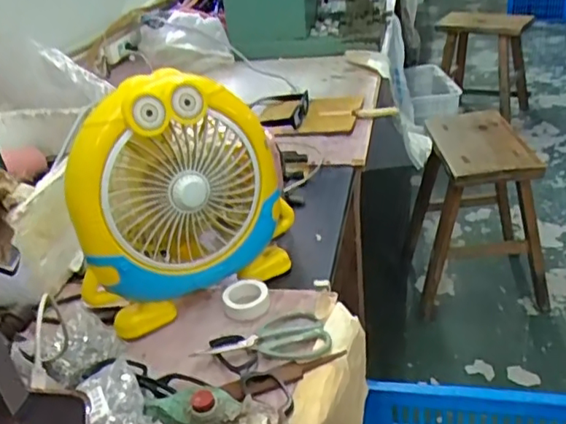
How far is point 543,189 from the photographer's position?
230.8cm

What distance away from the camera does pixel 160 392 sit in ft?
1.890

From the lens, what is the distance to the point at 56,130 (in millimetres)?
1011

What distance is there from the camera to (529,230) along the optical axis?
1674 mm

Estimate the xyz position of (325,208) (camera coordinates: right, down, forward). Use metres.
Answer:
(0.067, -0.005, 0.910)

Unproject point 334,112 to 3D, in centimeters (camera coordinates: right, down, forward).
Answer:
(10.2, -19.8, 115.6)

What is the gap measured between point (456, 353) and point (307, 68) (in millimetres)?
888

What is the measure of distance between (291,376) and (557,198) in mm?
2049

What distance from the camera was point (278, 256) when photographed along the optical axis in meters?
0.763

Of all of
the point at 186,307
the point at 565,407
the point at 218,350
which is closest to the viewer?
the point at 218,350

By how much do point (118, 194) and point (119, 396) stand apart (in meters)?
0.243

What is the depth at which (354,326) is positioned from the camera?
672mm

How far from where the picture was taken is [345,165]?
1007 millimetres

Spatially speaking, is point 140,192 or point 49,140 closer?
point 140,192

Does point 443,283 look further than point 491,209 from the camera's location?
No

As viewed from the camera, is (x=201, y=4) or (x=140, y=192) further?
(x=201, y=4)

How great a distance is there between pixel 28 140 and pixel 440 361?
3.976ft

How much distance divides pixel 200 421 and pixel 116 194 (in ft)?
0.924

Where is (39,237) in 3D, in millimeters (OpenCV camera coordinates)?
(-310, 33, 742)

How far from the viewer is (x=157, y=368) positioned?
628mm

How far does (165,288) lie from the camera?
0.691 metres

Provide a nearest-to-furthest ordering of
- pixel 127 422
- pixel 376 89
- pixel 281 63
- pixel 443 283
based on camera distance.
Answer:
pixel 127 422 → pixel 376 89 → pixel 281 63 → pixel 443 283

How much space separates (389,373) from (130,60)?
46.26 inches
